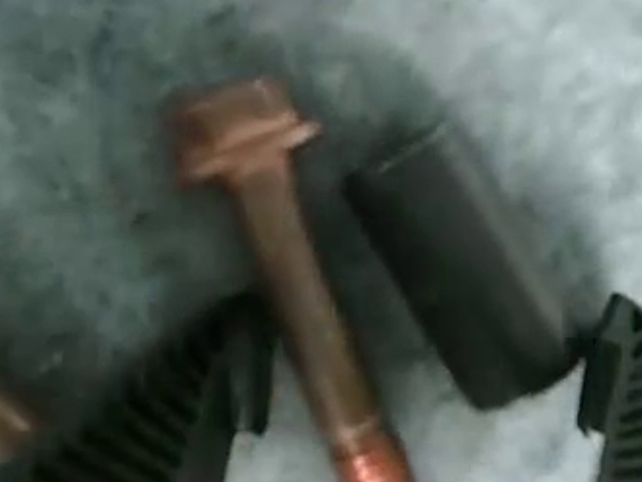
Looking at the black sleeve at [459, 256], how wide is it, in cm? 1.6 cm wide.
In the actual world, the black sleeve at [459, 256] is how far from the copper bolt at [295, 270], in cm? 2.0 cm or so.
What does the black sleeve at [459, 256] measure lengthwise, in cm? close to 3.5 cm
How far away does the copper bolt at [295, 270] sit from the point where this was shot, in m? About 0.108 m.
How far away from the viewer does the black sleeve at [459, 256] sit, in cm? The camera is 10.7 cm from the black sleeve at [459, 256].
